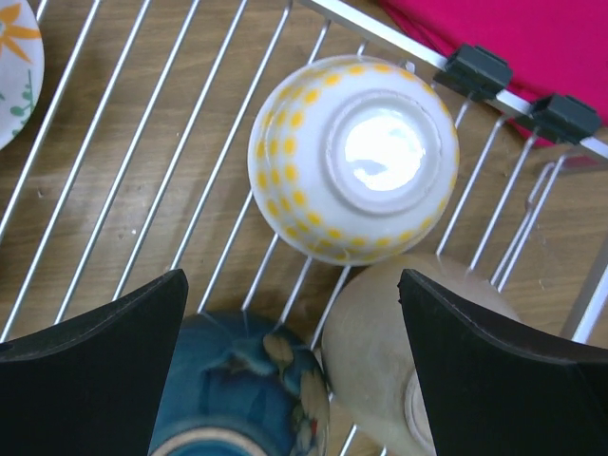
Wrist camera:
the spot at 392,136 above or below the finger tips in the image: above
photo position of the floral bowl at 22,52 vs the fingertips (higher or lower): higher
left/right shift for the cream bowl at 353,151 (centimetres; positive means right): 2.7
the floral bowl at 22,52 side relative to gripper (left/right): left
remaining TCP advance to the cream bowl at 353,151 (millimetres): 50
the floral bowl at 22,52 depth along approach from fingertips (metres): 0.108
